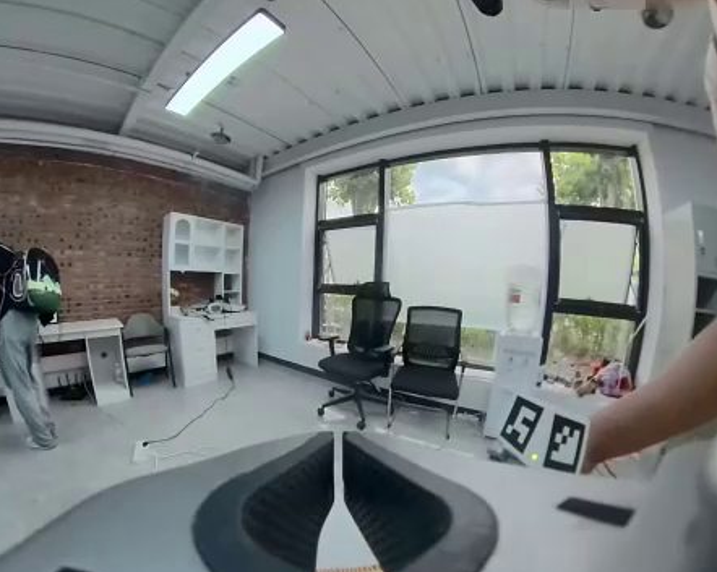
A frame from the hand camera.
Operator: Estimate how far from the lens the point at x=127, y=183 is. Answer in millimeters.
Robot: 1966 mm.
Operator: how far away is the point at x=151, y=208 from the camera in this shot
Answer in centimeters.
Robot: 224.5 cm.
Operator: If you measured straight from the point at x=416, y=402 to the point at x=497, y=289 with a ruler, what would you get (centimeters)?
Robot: 135.8 cm.
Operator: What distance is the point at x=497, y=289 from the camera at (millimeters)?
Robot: 2220 mm.
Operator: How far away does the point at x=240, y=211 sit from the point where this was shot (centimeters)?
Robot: 332.4 cm.
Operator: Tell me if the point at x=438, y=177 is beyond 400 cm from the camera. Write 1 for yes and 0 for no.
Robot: 0
